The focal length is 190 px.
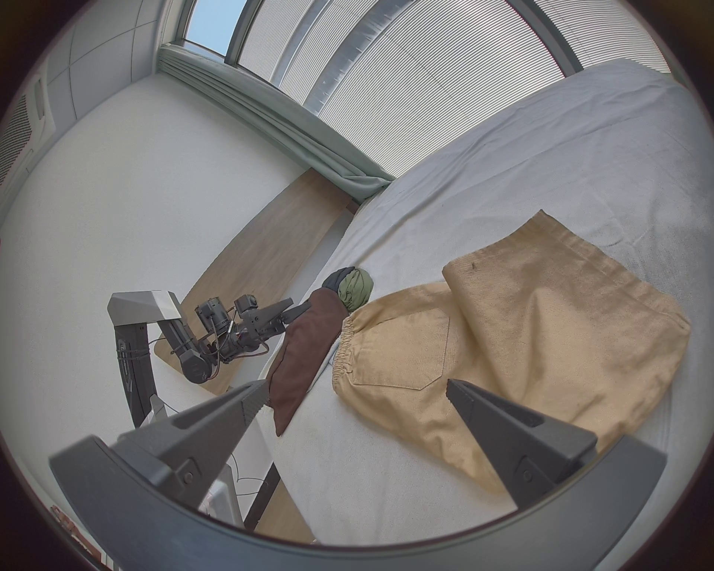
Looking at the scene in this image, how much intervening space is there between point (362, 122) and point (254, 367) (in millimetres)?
1491

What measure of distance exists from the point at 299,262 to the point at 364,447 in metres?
0.968

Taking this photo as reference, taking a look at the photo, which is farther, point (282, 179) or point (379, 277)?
point (282, 179)

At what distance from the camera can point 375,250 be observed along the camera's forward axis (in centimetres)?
63.5

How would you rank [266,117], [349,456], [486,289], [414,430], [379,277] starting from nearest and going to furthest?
[414,430], [486,289], [349,456], [379,277], [266,117]

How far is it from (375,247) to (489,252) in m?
0.443

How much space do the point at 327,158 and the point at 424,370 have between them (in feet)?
4.324

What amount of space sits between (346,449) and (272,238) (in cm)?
102.4

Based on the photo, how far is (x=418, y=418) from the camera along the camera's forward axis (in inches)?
6.72

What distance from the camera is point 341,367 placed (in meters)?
0.323

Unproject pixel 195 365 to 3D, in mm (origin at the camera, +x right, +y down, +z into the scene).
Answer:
(-293, 146, 272)

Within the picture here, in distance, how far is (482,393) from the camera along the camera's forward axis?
6.7 centimetres

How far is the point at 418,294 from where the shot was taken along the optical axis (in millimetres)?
304

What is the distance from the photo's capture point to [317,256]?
114.3cm

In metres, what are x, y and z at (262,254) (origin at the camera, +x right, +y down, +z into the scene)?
(-0.500, -0.167, 0.954)

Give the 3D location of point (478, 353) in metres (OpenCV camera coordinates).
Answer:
(0.139, 0.077, 0.190)

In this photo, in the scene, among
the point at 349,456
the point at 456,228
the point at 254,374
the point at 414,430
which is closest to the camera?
the point at 414,430

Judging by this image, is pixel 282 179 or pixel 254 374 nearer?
pixel 254 374

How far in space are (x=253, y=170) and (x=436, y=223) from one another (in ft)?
4.024

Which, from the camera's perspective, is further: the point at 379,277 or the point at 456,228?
the point at 379,277

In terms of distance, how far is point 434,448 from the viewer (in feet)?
0.481

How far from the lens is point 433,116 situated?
0.801 meters

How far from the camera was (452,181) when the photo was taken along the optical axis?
1.649ft
